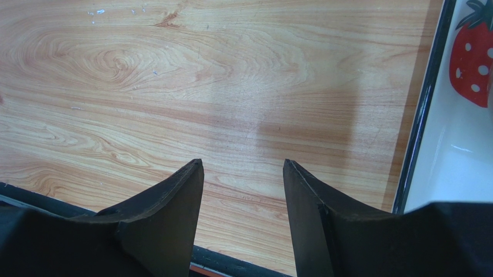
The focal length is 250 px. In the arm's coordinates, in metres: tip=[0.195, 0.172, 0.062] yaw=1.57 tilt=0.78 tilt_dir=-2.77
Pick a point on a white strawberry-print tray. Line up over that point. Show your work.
White strawberry-print tray: at (456, 144)
Going straight down, the gripper lands at: (265, 149)
Error right in the image ≈ 0.121 m
Error up in the image ≈ 0.012 m
Image right, in the arm's axes = (cos(yaw), sin(yaw)) = (cos(1.57), sin(1.57)) = (0.001, 1.000)
Image up, in the arm's axes = (-sin(yaw), cos(yaw)) = (-1.000, 0.001)
Move = error right · image right + error up · image up = 0.121 · (0.001, 1.000) + 0.012 · (-1.000, 0.001) = (-0.012, 0.121) m
Target = tip + move = (0.195, 0.172) + (-0.012, 0.121) = (0.183, 0.293) m
Distance to move = √((-0.012)² + 0.121²) = 0.122 m
Already lined up (within 0.02 m)? 0.122 ≥ 0.02, so no
